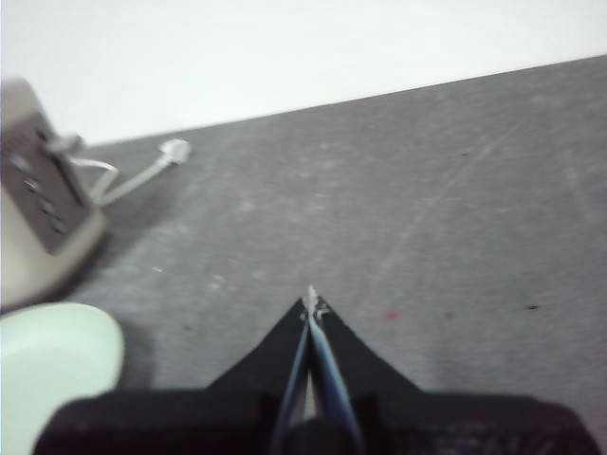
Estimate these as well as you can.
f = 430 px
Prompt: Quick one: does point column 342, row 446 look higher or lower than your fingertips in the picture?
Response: lower

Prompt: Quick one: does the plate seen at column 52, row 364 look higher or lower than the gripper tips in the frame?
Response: lower

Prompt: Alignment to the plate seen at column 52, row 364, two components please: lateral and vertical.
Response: left by 19.2 centimetres, down by 13.9 centimetres

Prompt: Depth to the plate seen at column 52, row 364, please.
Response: 32.0 centimetres

